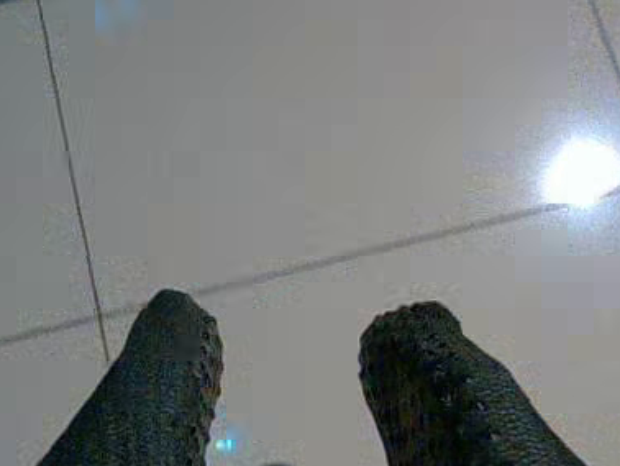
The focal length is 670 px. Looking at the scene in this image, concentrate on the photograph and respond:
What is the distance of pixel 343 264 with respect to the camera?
0.661 metres

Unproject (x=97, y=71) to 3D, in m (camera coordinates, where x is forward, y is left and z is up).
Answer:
(0.694, 0.226, 0.172)

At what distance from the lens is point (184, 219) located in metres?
0.663

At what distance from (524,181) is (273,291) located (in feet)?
0.919

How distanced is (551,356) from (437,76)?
0.308 m

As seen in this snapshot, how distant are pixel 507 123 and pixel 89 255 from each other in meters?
0.451

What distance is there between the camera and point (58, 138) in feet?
2.222

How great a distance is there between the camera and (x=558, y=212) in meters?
0.688

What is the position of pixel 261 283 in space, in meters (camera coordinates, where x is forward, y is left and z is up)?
(0.652, 0.048, -0.050)

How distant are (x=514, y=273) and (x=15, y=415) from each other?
0.512 meters

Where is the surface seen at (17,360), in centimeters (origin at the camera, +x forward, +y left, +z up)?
(62.2, 28.9, -12.5)

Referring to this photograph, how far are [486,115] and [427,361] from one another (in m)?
0.664

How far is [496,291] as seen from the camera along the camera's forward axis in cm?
66.6

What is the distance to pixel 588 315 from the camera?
0.665m

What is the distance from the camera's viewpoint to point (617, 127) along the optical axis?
713mm

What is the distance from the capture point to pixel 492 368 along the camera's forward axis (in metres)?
0.078

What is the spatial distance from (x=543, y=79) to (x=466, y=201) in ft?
0.519

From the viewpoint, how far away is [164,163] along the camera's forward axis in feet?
2.216
